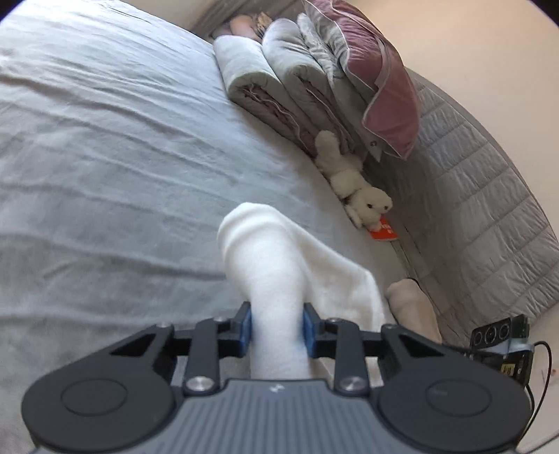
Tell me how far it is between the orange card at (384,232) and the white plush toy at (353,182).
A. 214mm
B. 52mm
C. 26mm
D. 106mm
A

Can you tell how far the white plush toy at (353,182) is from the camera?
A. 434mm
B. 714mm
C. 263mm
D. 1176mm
B

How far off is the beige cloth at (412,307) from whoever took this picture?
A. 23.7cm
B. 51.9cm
B

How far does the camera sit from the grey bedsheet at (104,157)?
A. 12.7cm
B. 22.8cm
B

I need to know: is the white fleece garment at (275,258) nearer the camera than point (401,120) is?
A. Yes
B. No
A

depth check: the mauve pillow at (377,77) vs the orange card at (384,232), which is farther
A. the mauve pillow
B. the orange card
B

